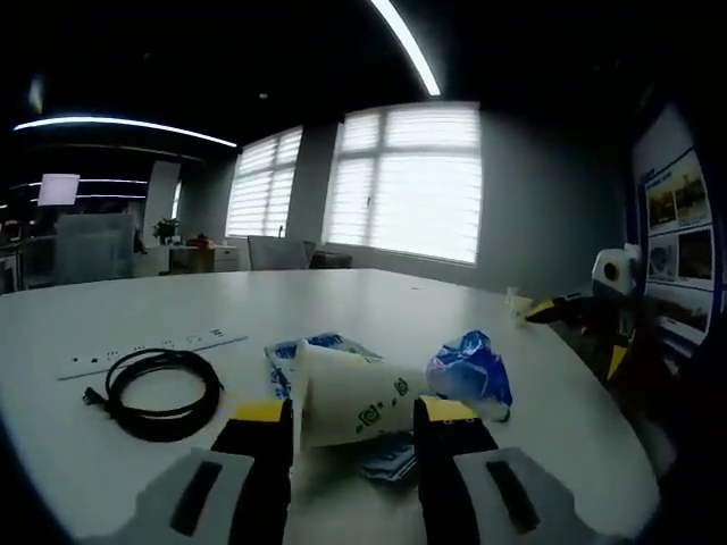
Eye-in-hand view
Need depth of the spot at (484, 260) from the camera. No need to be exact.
around 1.9m
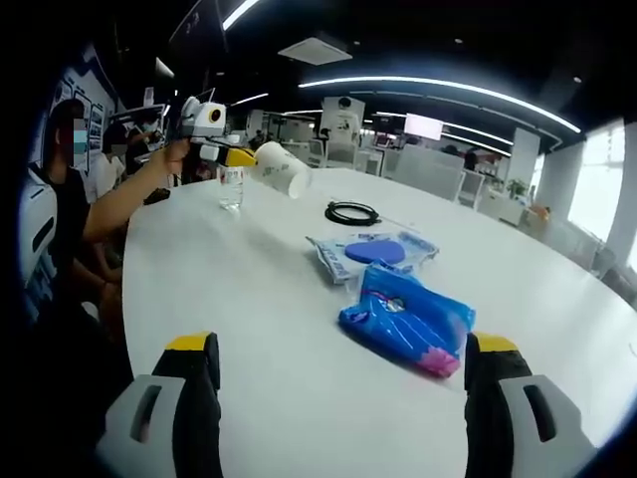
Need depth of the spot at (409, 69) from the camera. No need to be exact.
around 2.9m
